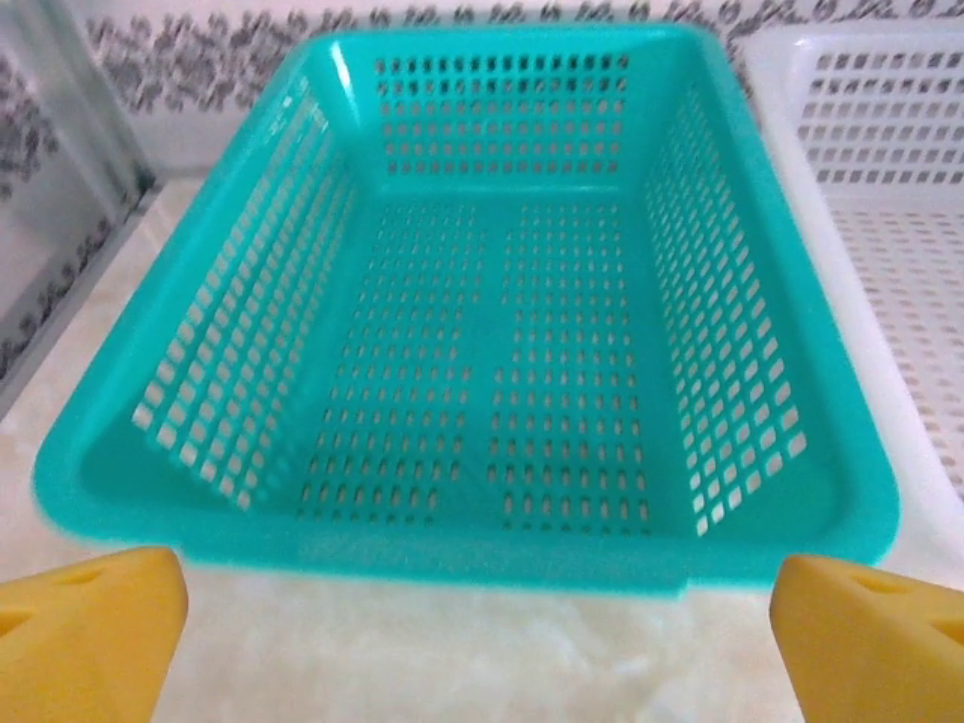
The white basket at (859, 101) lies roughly 41 centimetres from the fingertips.
